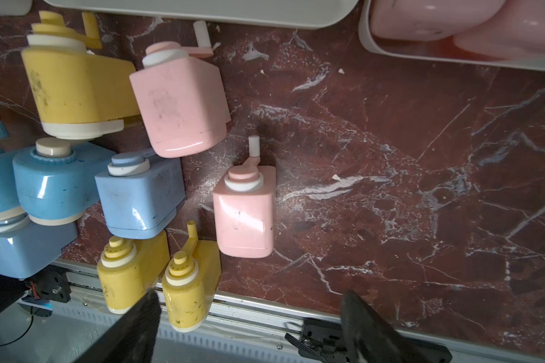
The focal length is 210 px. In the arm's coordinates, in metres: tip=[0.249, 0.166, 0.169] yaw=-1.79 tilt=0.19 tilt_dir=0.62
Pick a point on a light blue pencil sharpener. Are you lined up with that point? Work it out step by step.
Light blue pencil sharpener: pixel (141, 182)
Going straight down, the gripper lands at: (264, 211)
Error right in the picture ~ -0.111 m
Error up in the picture ~ 0.017 m
Picture right, in the arm's axes = (cos(yaw), sin(yaw)) = (cos(-1.79), sin(-1.79)) = (-0.217, -0.976)
Picture up, in the arm's axes = (-sin(yaw), cos(yaw)) = (0.976, -0.217)
Move = error right * picture right + error up * picture up = -0.111 * (-0.217, -0.976) + 0.017 * (0.976, -0.217) = (0.041, 0.105) m
Goal = tip + move = (0.249, 0.166) + (0.041, 0.105) = (0.290, 0.271) m
Length of the move = sqrt(0.041**2 + 0.105**2) = 0.113 m
Lined up (within 0.02 m)? 0.113 >= 0.02, so no
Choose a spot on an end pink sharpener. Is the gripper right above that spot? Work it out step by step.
End pink sharpener: pixel (178, 89)
Going straight down, the gripper lands at: (264, 211)
Error right in the picture ~ -0.066 m
Error up in the picture ~ 0.088 m
Picture right, in the arm's axes = (cos(yaw), sin(yaw)) = (cos(-1.79), sin(-1.79)) = (-0.217, -0.976)
Picture up, in the arm's axes = (-sin(yaw), cos(yaw)) = (0.976, -0.217)
Move = error right * picture right + error up * picture up = -0.066 * (-0.217, -0.976) + 0.088 * (0.976, -0.217) = (0.100, 0.045) m
Goal = tip + move = (0.249, 0.166) + (0.100, 0.045) = (0.349, 0.211) m
Length of the move = sqrt(0.100**2 + 0.045**2) = 0.110 m
Lined up (within 0.02 m)? 0.110 >= 0.02, so no
